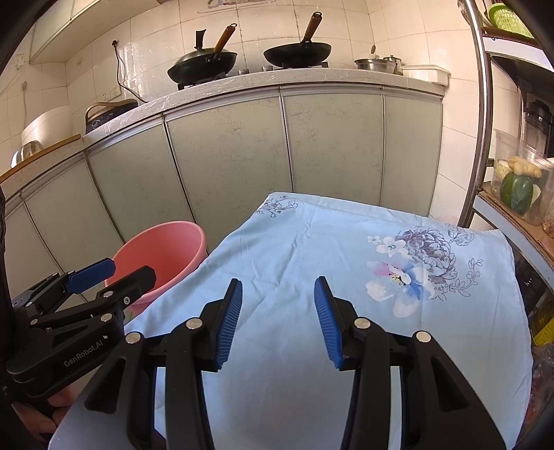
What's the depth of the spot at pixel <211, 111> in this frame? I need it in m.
0.583 m.
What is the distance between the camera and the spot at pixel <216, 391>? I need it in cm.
Roughly 16.0 cm from the viewpoint.
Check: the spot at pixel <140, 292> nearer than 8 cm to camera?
No
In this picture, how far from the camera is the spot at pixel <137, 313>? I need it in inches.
10.8 in from the camera.
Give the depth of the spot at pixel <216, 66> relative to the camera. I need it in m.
Roughly 0.654 m.
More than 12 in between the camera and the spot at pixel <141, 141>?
Yes
